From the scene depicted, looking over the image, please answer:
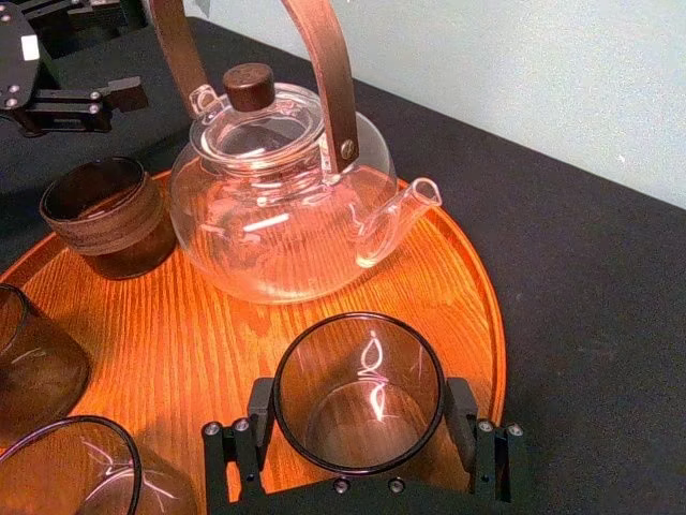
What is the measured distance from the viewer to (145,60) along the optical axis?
59.4cm

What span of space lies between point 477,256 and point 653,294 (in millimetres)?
102

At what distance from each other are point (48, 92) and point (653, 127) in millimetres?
382

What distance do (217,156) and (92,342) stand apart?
14.6 cm

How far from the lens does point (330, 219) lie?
223 millimetres

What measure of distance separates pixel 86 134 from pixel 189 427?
39.2 centimetres

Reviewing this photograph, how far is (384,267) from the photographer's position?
0.276m

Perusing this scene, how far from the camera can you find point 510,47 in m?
0.324

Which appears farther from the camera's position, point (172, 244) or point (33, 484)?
point (172, 244)

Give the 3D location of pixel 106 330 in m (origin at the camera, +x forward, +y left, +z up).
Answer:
(0.269, 0.153, -0.043)

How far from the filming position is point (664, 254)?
25.9 centimetres

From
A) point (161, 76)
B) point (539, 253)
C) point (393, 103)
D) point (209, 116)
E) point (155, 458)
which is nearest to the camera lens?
point (155, 458)

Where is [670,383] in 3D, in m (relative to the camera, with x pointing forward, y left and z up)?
(0.207, -0.161, -0.059)

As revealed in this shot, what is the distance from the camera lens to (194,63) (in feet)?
0.819

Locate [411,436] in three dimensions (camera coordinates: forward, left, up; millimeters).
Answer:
(194, -30, -80)

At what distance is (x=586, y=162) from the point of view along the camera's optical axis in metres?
0.327

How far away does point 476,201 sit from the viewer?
314mm

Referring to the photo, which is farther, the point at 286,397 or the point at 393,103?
the point at 393,103

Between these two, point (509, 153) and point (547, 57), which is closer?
point (547, 57)

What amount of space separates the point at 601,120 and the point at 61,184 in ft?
1.252

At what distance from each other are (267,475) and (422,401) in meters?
0.080

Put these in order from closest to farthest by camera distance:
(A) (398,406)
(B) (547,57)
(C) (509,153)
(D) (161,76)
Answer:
(A) (398,406) → (B) (547,57) → (C) (509,153) → (D) (161,76)

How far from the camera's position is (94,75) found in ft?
1.899
